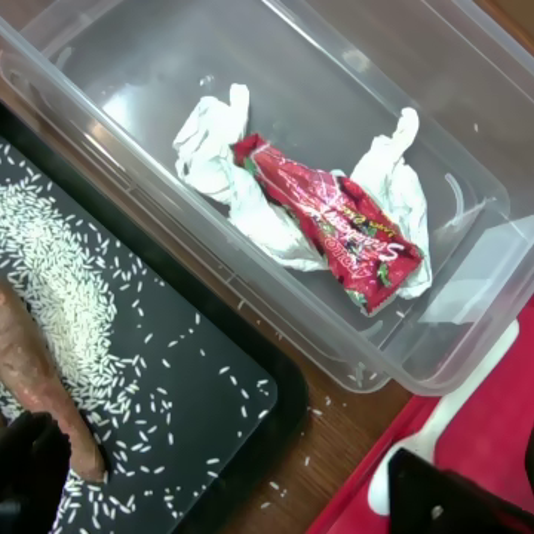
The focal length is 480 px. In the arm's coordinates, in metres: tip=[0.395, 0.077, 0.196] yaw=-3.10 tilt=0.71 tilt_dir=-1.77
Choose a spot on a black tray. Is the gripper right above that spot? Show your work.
Black tray: pixel (269, 401)
Spot straight below the gripper: (226, 402)
Error right in the picture ≈ 0.026 m
Error up in the picture ≈ 0.001 m
Picture right, in the arm's axes = (cos(yaw), sin(yaw)) = (cos(-3.10), sin(-3.10)) = (-0.999, -0.042)
Picture up, in the arm's axes = (-sin(yaw), cos(yaw)) = (0.042, -0.999)
Move = error right · picture right + error up · picture up = 0.026 · (-0.999, -0.042) + 0.001 · (0.042, -0.999) = (-0.026, -0.002) m
Goal = tip + move = (0.395, 0.077) + (-0.026, -0.002) = (0.369, 0.075) m
Length of the move = √((-0.026)² + (-0.002)²) = 0.026 m
Lined up (within 0.02 m)? 0.026 ≥ 0.02, so no
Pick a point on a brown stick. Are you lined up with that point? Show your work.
Brown stick: pixel (17, 349)
Spot straight below the gripper: (226, 402)
Error right in the picture ≈ -0.111 m
Error up in the picture ≈ 0.028 m
Picture right, in the arm's axes = (cos(yaw), sin(yaw)) = (cos(-3.10), sin(-3.10)) = (-0.999, -0.042)
Picture up, in the arm's axes = (-sin(yaw), cos(yaw)) = (0.042, -0.999)
Move = error right · picture right + error up · picture up = -0.111 · (-0.999, -0.042) + 0.028 · (0.042, -0.999) = (0.112, -0.023) m
Goal = tip + move = (0.395, 0.077) + (0.112, -0.023) = (0.507, 0.054) m
Length of the move = √(0.112² + (-0.023)²) = 0.114 m
Lined up (within 0.02 m)? 0.114 ≥ 0.02, so no
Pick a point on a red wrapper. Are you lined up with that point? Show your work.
Red wrapper: pixel (334, 223)
Spot straight below the gripper: (226, 402)
Error right in the picture ≈ 0.061 m
Error up in the picture ≈ 0.109 m
Picture right, in the arm's axes = (cos(yaw), sin(yaw)) = (cos(-3.10), sin(-3.10)) = (-0.999, -0.042)
Picture up, in the arm's axes = (-sin(yaw), cos(yaw)) = (0.042, -0.999)
Move = error right · picture right + error up · picture up = 0.061 · (-0.999, -0.042) + 0.109 · (0.042, -0.999) = (-0.056, -0.111) m
Goal = tip + move = (0.395, 0.077) + (-0.056, -0.111) = (0.339, -0.034) m
Length of the move = √((-0.056)² + (-0.111)²) = 0.124 m
Lined up (within 0.02 m)? 0.124 ≥ 0.02, so no
